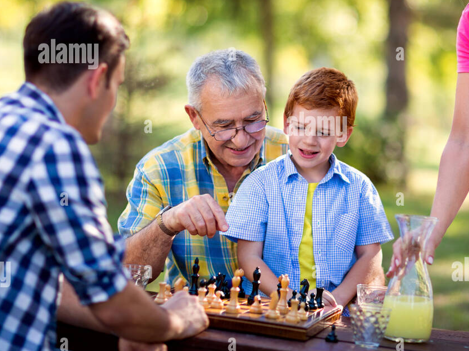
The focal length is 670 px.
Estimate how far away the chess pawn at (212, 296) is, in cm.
245.1
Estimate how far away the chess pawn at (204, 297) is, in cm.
248.2
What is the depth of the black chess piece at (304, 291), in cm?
251.4
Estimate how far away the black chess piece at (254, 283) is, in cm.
251.6
